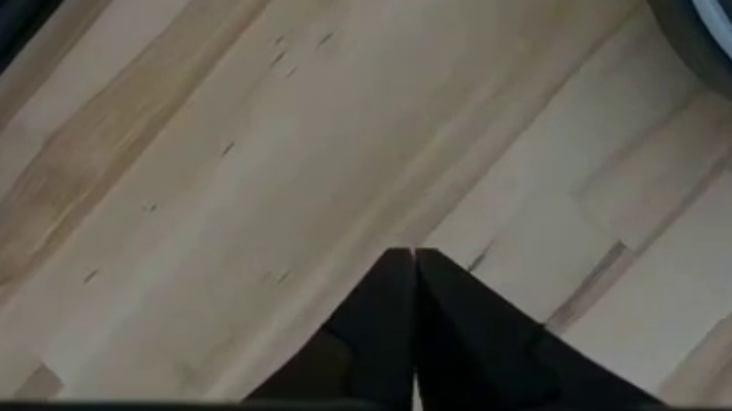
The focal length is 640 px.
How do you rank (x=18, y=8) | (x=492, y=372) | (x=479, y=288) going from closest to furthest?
(x=492, y=372)
(x=479, y=288)
(x=18, y=8)

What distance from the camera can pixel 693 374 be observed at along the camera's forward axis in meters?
0.265

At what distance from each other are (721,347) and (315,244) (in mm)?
172

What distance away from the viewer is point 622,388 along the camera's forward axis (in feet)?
0.208

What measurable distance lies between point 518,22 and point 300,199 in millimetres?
115

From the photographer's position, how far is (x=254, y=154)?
0.264 meters

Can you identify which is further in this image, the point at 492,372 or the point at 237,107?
the point at 237,107

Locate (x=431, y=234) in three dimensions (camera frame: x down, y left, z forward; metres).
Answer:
(0.012, -0.027, 0.264)

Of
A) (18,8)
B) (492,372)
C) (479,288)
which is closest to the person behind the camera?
(492,372)

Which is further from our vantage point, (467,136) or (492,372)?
(467,136)

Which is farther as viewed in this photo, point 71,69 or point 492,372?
point 71,69

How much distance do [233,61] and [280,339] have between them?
0.117 meters

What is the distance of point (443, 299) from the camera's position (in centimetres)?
8.4

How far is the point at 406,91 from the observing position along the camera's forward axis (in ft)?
0.853

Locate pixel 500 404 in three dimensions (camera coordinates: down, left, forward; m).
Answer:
(0.019, -0.013, 0.061)

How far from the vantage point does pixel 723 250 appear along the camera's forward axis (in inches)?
10.27

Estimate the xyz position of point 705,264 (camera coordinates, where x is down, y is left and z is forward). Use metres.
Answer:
(0.024, -0.139, 0.261)

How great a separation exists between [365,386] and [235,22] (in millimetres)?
226

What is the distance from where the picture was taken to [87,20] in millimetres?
262

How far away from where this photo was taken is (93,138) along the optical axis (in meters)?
0.265

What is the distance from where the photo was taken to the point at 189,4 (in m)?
0.261
